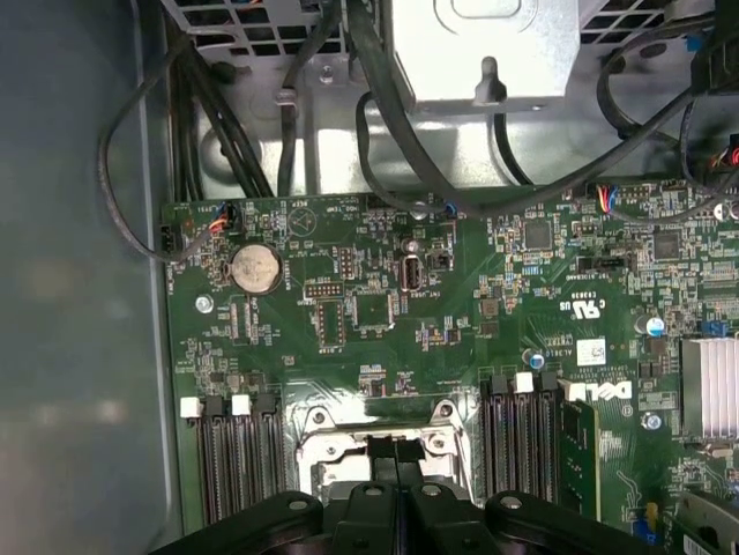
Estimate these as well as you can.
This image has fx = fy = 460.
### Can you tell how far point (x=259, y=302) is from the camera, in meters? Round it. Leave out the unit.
0.20

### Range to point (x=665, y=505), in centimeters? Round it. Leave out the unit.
21

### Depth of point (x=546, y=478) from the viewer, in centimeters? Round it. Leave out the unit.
20

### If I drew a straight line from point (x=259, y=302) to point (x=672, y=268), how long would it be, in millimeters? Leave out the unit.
187

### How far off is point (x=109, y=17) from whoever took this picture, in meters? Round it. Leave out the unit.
0.17

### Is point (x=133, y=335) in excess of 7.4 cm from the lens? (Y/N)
Y

